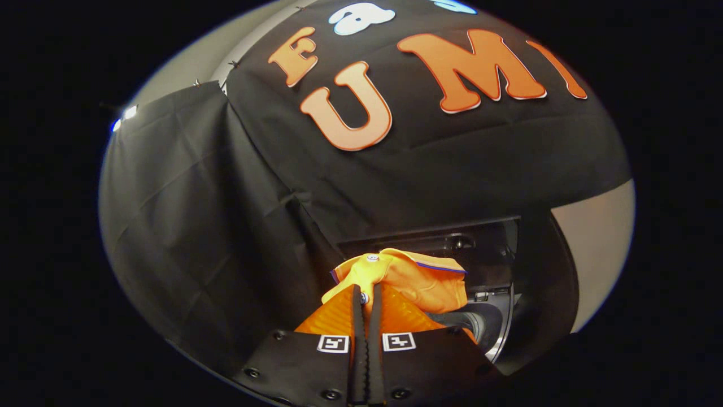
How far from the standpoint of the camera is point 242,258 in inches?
22.82

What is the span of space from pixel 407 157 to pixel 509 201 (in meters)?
0.382

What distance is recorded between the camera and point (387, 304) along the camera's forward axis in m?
0.105

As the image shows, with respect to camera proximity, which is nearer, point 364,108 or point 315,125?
point 364,108

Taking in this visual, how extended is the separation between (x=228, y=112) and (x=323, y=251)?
36.59 inches

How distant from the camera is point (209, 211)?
51.0cm

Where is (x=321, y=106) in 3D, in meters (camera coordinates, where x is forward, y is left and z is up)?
(0.530, 0.153, 0.413)

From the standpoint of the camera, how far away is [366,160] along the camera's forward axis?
0.619 metres

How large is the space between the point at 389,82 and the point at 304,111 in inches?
13.47

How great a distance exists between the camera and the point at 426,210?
25.54 inches

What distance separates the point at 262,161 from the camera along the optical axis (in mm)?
690

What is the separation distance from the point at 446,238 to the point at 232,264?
71.6cm

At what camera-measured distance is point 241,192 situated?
2.038 feet

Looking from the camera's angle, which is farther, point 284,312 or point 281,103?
point 284,312

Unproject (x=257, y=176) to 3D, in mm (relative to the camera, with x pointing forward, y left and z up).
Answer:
(671, 454, 168)

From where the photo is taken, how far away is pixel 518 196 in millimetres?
448

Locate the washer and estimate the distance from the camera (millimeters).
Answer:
(497, 316), 254 millimeters

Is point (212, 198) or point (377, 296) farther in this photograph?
point (212, 198)

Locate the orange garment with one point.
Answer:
(418, 280)
